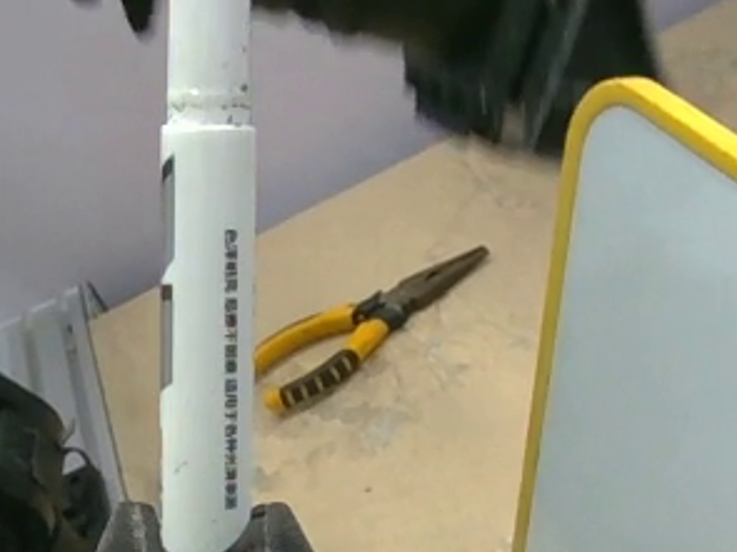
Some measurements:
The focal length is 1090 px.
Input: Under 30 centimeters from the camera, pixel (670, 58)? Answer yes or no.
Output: no
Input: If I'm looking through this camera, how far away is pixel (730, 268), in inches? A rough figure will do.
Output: 9 inches
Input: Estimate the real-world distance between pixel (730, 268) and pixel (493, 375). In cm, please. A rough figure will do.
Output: 37 centimeters
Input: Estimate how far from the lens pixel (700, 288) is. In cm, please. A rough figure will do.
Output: 25 centimeters
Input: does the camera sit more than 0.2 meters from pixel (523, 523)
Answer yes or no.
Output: yes
